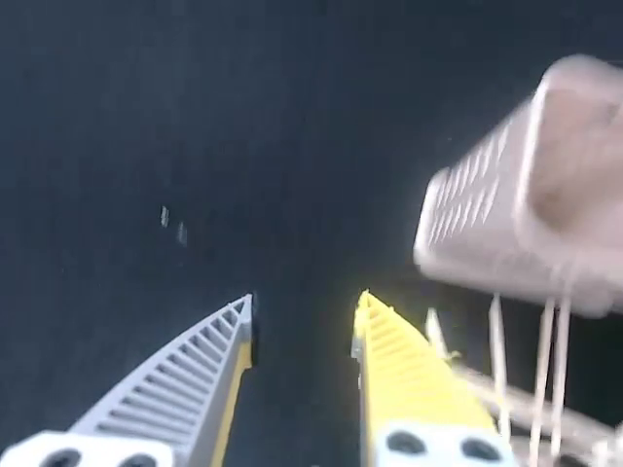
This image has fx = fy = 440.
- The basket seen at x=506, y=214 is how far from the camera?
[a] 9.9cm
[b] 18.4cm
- b
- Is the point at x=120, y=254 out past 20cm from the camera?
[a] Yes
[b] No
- a
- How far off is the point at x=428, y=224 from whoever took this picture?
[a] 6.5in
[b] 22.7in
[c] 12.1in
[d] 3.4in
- c
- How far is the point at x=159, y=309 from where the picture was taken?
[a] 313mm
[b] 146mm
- a
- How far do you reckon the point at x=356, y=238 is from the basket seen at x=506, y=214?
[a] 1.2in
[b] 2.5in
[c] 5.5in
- c
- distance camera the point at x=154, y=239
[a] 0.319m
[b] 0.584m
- a
